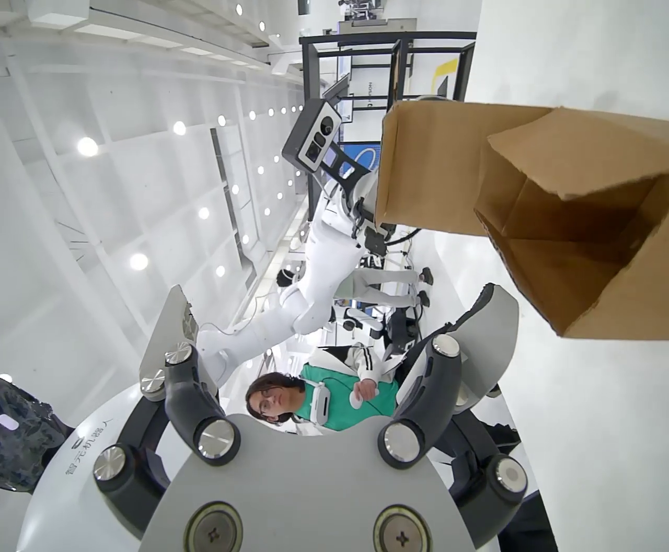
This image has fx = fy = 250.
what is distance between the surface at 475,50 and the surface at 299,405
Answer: Roughly 1.313 meters in a straight line.
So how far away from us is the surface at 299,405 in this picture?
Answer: Roughly 1.186 meters.
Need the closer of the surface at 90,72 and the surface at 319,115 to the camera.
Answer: It looks like the surface at 319,115 is nearer.
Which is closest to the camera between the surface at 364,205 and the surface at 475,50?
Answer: Going with the surface at 364,205.
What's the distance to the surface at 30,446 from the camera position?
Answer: Maybe 0.400 meters.
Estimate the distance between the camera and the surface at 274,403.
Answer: About 1.139 meters.
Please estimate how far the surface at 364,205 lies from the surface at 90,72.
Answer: Somewhere around 4.623 meters.
